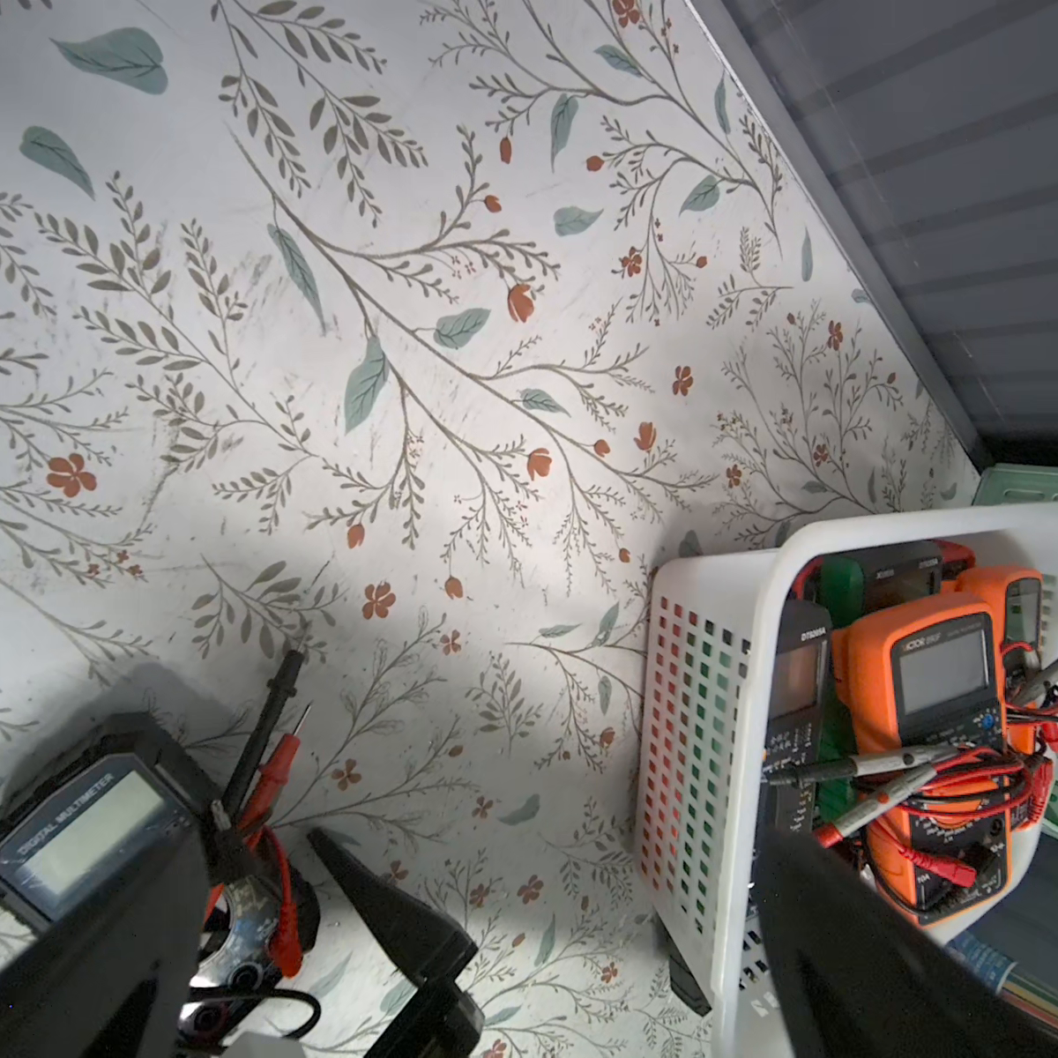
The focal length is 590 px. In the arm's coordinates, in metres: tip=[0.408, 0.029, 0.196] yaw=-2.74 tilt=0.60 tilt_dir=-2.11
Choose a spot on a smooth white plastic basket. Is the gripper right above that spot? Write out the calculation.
Smooth white plastic basket: at (716, 600)
Spot straight below the gripper: (267, 605)
Error right in the image ≈ 0.200 m
Error up in the image ≈ -0.010 m
Image right, in the arm's axes = (cos(yaw), sin(yaw)) = (cos(-2.74), sin(-2.74)) = (-0.920, -0.391)
Image up, in the arm's axes = (-sin(yaw), cos(yaw)) = (0.391, -0.920)
Move = error right × image right + error up × image up = 0.200 × (-0.920, -0.391) + (-0.010) × (0.391, -0.920) = (-0.188, -0.069) m
New position = tip + move = (0.408, 0.029) + (-0.188, -0.069) = (0.220, -0.040) m
Distance to move = √((-0.188)² + (-0.069)²) = 0.200 m
Lined up (within 0.02 m)? 0.200 ≥ 0.02, so no
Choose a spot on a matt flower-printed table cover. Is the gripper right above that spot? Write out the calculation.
Matt flower-printed table cover: at (169, 339)
Spot straight below the gripper: (267, 605)
Error right in the image ≈ -0.030 m
Error up in the image ≈ 0.100 m
Image right, in the arm's axes = (cos(yaw), sin(yaw)) = (cos(-2.74), sin(-2.74)) = (-0.920, -0.391)
Image up, in the arm's axes = (-sin(yaw), cos(yaw)) = (0.391, -0.920)
Move = error right × image right + error up × image up = -0.030 × (-0.920, -0.391) + 0.100 × (0.391, -0.920) = (0.067, -0.080) m
New position = tip + move = (0.408, 0.029) + (0.067, -0.080) = (0.475, -0.051) m
Distance to move = √(0.067² + (-0.080)²) = 0.104 m
Lined up (within 0.02 m)? 0.104 ≥ 0.02, so no
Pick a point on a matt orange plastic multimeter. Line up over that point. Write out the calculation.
Matt orange plastic multimeter: at (916, 655)
Spot straight below the gripper: (267, 605)
Error right in the image ≈ 0.314 m
Error up in the image ≈ -0.044 m
Image right, in the arm's axes = (cos(yaw), sin(yaw)) = (cos(-2.74), sin(-2.74)) = (-0.920, -0.391)
Image up, in the arm's axes = (-sin(yaw), cos(yaw)) = (0.391, -0.920)
Move = error right × image right + error up × image up = 0.314 × (-0.920, -0.391) + (-0.044) × (0.391, -0.920) = (-0.306, -0.082) m
New position = tip + move = (0.408, 0.029) + (-0.306, -0.082) = (0.102, -0.053) m
Distance to move = √((-0.306)² + (-0.082)²) = 0.317 m
Lined up before the move (within 0.02 m)? 0.317 ≥ 0.02, so no
